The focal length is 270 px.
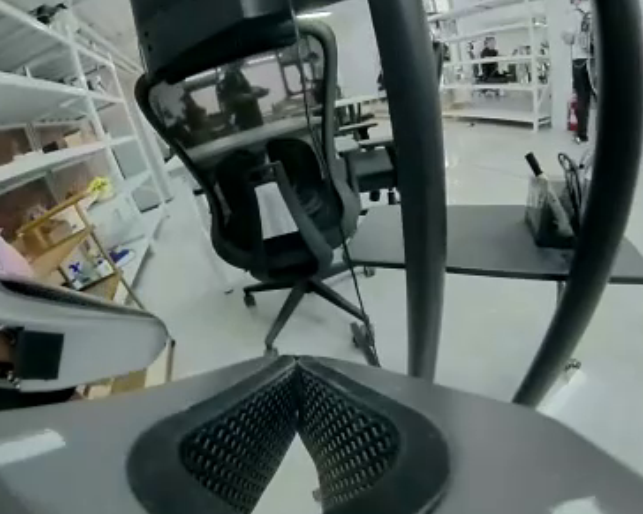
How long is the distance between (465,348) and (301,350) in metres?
0.596

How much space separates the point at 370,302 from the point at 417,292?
0.853 m

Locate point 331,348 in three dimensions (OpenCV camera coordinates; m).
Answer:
(0.038, 0.346, 1.001)

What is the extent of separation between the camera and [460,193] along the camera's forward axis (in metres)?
1.859

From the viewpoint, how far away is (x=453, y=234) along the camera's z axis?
41.5cm

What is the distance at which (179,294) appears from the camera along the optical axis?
1504 mm

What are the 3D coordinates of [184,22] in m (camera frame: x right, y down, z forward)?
(-0.216, -0.372, 0.297)

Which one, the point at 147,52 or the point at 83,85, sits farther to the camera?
the point at 83,85

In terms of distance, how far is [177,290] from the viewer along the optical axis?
1533mm

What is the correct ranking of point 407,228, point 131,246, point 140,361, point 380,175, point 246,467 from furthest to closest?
point 131,246, point 380,175, point 407,228, point 140,361, point 246,467

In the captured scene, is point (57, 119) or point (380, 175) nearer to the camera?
point (380, 175)

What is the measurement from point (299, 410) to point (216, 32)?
0.455m

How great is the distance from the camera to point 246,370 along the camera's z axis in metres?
0.099

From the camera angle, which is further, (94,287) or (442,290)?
(94,287)

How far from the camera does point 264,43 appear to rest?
41.5 cm

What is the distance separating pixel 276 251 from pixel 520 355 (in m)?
0.882

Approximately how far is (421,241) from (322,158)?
0.502m

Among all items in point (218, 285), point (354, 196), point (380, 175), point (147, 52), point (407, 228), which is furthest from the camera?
point (218, 285)

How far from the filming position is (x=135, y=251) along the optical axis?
1.739 metres

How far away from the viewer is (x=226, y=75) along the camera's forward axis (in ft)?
1.725

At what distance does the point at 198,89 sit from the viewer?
53.4 cm

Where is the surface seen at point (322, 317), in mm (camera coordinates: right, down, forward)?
(5, 256, 1140)

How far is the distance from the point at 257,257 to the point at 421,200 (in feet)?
1.945
